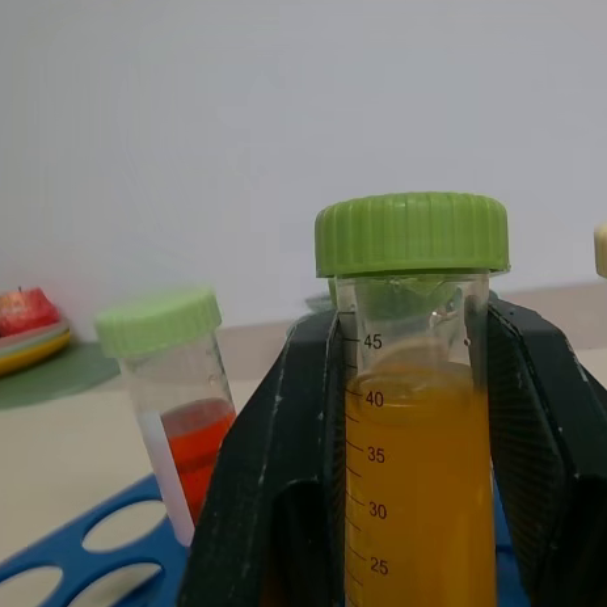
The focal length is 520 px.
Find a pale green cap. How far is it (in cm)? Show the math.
Location: (167, 320)
Edges: (99, 338), (218, 306)
Apparent size = √((218 - 99)² + (338 - 306)²) = 123 px
Real size ≈ 3.5 cm
Distance = focal length × real size / apparent size = 520 × 3.5 / 123 = 14.8 cm
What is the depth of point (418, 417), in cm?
8.5
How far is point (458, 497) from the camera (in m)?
0.09
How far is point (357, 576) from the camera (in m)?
0.09
